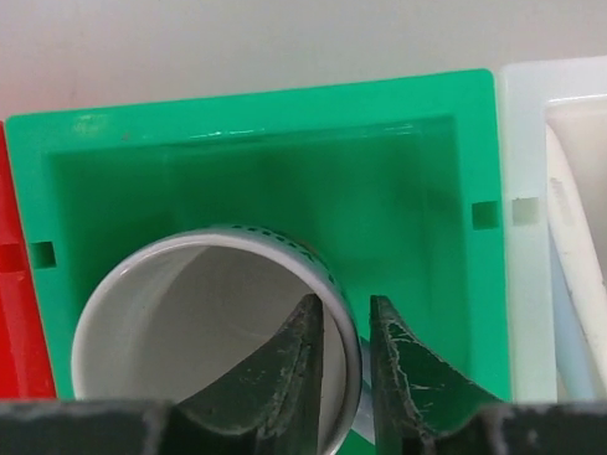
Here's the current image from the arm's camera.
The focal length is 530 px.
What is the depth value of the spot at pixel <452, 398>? 75 mm
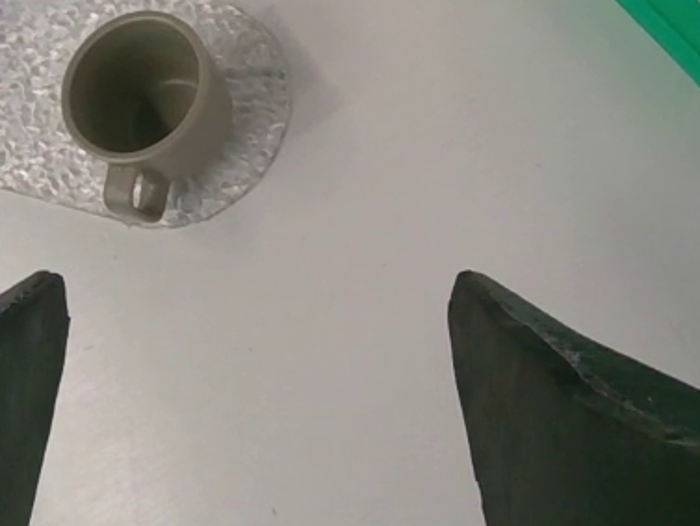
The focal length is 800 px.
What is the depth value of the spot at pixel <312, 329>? 342 mm
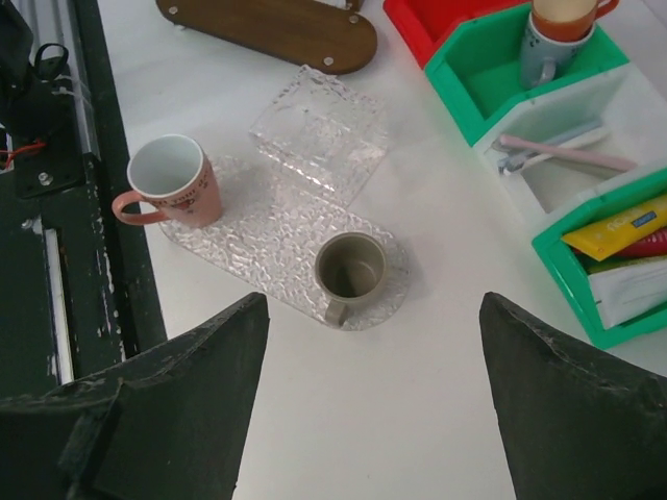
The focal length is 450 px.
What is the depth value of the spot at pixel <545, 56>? 458 mm
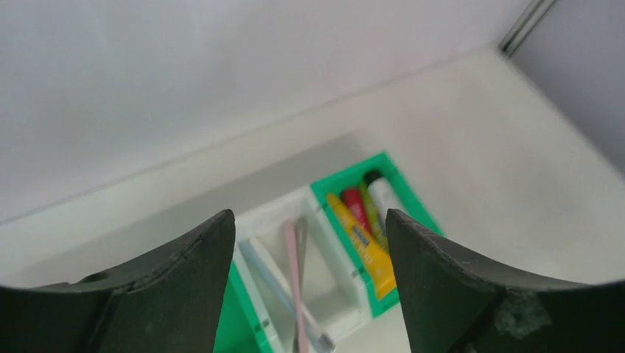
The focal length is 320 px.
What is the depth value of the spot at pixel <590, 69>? 574 mm
